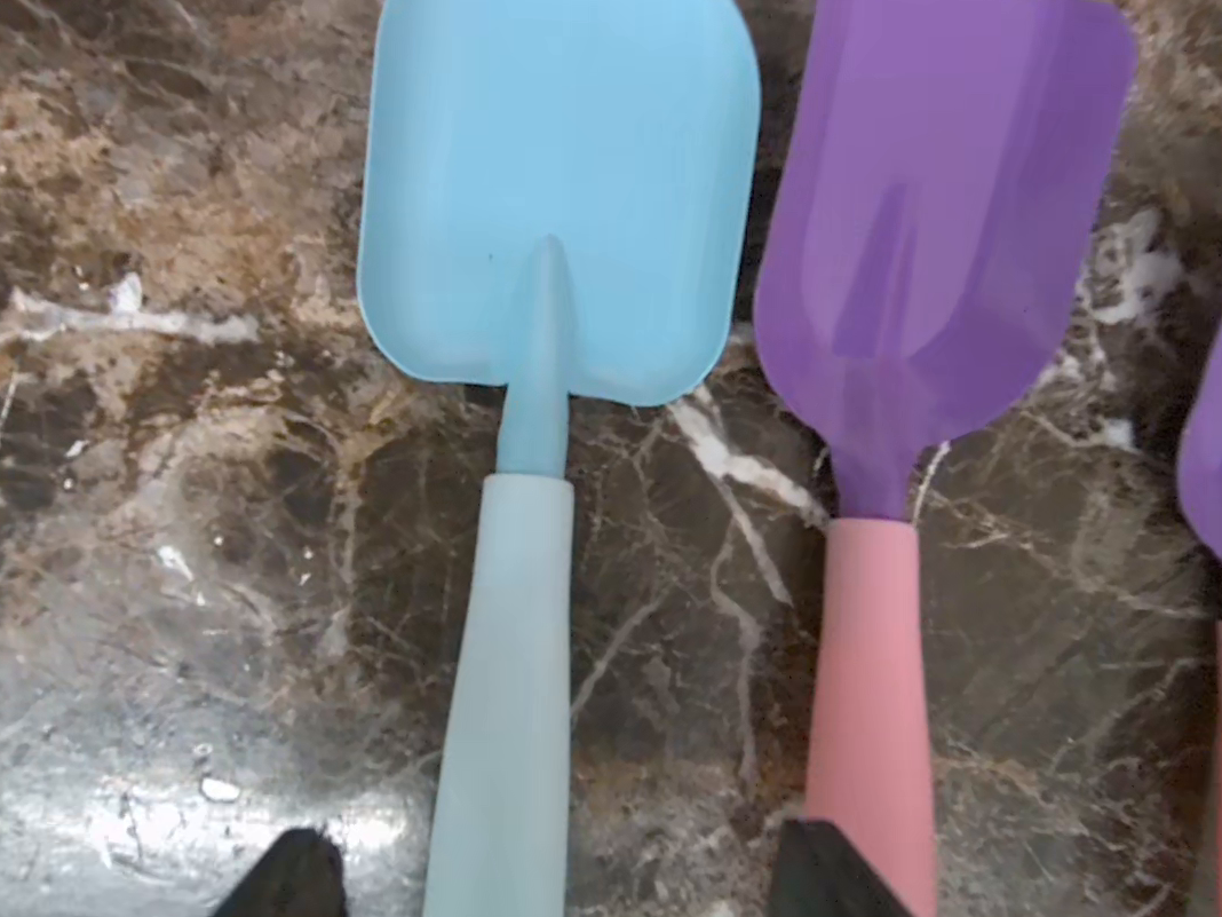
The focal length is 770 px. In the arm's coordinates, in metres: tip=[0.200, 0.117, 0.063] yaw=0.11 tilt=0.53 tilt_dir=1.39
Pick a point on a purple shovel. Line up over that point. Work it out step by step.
Purple shovel: at (962, 94)
Going straight down, the gripper lands at: (527, 753)
Error right in the picture ~ 0.085 m
Error up in the picture ~ 0.114 m
Picture right, in the arm's axes = (cos(yaw), sin(yaw)) = (cos(0.11), sin(0.11)) = (0.994, 0.110)
Picture up, in the arm's axes = (-sin(yaw), cos(yaw)) = (-0.110, 0.994)
Move = error right * picture right + error up * picture up = 0.085 * (0.994, 0.110) + 0.114 * (-0.110, 0.994) = (0.072, 0.123) m
New position = tip + move = (0.200, 0.117) + (0.072, 0.123) = (0.272, 0.240) m
Distance to move = sqrt(0.072**2 + 0.123**2) = 0.143 m
Lined up before the move (within 0.02 m)? 0.143 >= 0.02, so no
